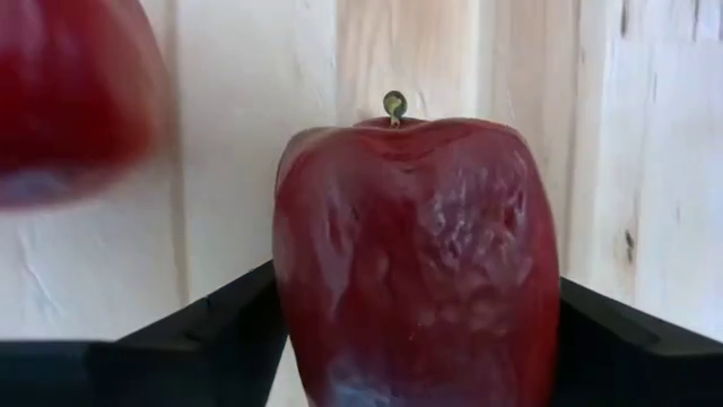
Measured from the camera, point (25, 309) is 9.8 cm away.
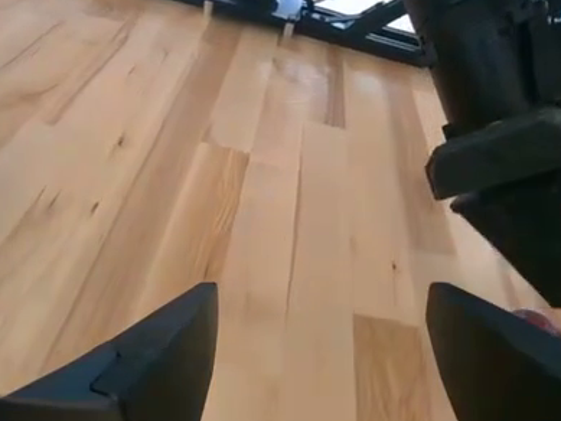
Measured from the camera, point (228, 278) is 30.7 cm away.
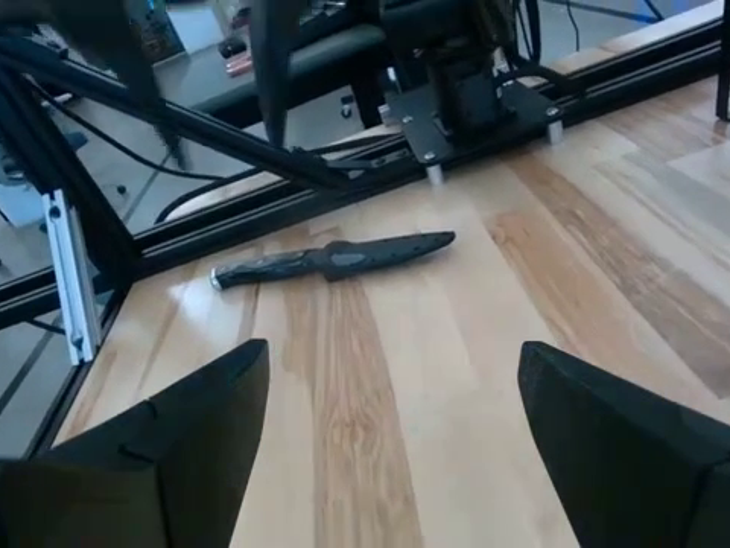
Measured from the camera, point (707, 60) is 41.4 cm away.
